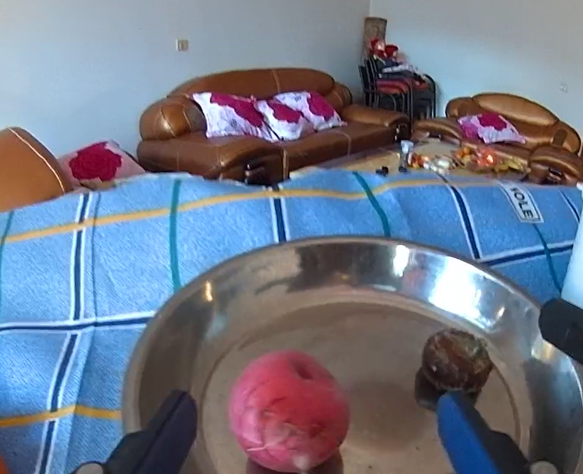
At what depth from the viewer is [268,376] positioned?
0.14 m

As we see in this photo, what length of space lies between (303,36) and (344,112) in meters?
0.90

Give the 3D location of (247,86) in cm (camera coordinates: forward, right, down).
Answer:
(273.4, -34.7, -116.2)

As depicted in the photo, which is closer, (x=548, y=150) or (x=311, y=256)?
(x=311, y=256)

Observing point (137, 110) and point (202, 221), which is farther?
point (137, 110)

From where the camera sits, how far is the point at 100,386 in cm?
18.5

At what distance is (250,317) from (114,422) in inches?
4.18

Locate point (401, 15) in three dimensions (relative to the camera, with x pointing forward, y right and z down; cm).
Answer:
(377.1, 121.9, -266.2)

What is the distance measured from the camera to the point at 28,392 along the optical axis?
0.17 meters

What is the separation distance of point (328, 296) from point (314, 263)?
2.5cm

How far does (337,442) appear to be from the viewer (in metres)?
0.13

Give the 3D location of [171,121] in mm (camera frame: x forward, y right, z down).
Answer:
(2280, -772, -759)

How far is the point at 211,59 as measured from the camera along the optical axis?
2718 mm

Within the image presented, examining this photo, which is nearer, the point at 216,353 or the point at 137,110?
the point at 216,353

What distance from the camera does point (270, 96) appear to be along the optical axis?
2844mm

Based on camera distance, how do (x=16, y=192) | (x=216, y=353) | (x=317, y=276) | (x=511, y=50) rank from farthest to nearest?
(x=511, y=50)
(x=16, y=192)
(x=317, y=276)
(x=216, y=353)

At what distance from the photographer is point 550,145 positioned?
2.76m

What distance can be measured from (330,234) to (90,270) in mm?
180

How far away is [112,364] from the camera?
0.666 feet

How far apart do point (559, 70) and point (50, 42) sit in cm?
429.9

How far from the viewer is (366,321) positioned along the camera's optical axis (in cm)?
23.8

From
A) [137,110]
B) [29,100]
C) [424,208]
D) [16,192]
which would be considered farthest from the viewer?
[137,110]

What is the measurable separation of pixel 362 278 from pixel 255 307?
78 mm
